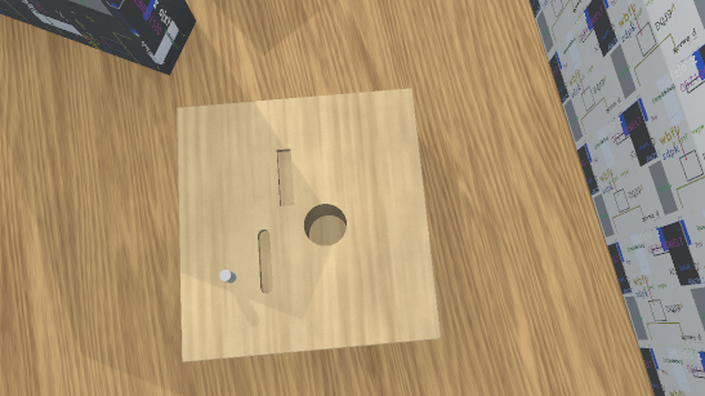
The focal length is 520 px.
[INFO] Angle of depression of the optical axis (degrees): 75°
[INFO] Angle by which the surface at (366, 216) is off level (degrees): 0°
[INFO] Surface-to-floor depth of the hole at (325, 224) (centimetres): 3cm
